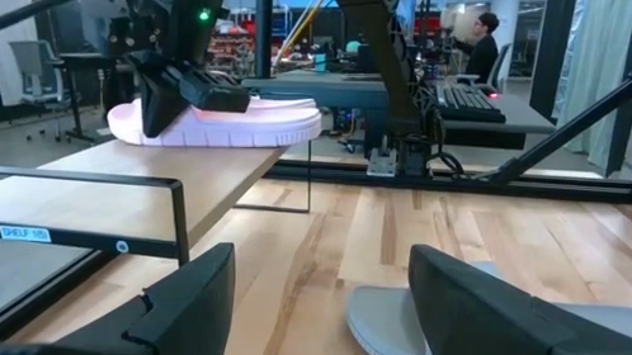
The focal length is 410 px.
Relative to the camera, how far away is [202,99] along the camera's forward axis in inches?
13.64

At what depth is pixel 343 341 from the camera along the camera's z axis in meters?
0.342

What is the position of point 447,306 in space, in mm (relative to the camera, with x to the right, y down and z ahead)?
(28, 27, 88)

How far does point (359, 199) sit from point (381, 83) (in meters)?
0.431

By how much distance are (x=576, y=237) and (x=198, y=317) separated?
0.578 m

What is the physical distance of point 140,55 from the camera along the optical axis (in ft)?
1.162

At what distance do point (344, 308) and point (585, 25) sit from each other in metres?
3.436

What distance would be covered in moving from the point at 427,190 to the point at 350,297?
0.350 meters

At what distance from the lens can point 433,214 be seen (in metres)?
0.597

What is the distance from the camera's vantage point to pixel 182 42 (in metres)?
0.352

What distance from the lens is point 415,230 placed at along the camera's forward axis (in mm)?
546

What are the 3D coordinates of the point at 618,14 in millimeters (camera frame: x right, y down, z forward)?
(1843, -995, 2662)

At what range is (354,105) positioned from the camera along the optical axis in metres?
0.945

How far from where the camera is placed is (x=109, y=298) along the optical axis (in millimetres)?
389

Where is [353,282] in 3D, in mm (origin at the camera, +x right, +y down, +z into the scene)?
(38, 109, 428)

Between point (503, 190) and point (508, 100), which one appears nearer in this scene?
point (503, 190)

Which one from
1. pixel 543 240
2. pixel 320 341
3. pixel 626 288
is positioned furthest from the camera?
pixel 543 240

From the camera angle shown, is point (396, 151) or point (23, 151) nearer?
point (396, 151)

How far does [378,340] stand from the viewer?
12.80 inches

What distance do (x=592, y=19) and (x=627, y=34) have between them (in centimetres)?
47.3

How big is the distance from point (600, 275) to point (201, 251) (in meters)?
0.440

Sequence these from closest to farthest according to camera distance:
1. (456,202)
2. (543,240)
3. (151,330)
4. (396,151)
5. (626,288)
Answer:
(151,330) < (626,288) < (543,240) < (456,202) < (396,151)

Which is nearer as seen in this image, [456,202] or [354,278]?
[354,278]
